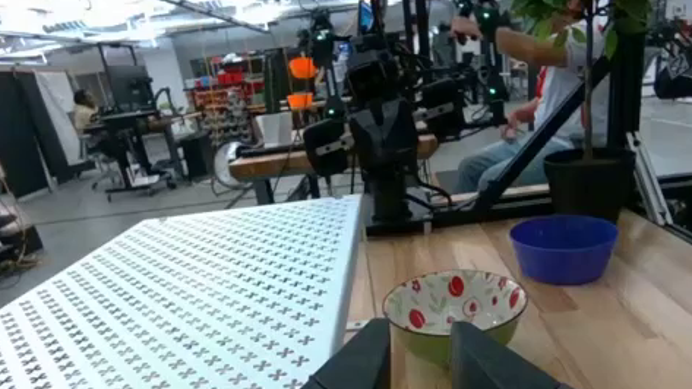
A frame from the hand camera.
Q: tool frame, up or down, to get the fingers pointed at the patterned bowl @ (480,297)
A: Down.
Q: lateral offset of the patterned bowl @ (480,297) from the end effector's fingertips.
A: 7.4 centimetres right.
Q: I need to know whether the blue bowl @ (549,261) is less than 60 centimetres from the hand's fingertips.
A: Yes.
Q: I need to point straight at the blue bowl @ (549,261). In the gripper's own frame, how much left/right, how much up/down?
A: 15.4 centimetres right, then 10.6 centimetres down.
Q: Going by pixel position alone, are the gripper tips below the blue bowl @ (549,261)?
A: Yes.
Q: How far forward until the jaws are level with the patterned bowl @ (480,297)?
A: Approx. 29.5 centimetres.
